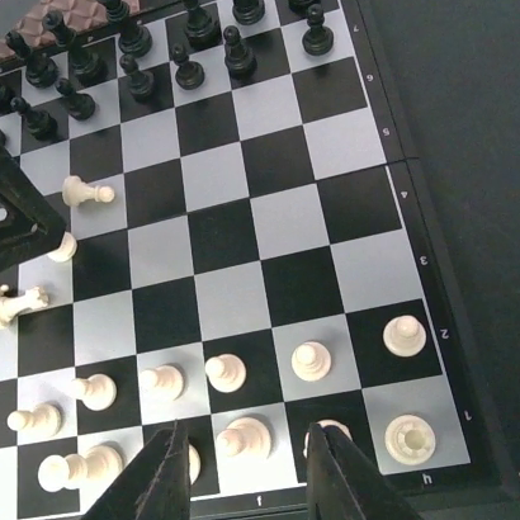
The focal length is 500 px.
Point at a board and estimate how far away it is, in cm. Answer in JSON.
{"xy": [268, 226], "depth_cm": 22.8}
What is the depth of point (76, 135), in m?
0.28
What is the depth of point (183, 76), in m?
0.26
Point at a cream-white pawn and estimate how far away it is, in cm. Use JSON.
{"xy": [95, 391], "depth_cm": 21.7}
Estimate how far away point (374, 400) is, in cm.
19.4
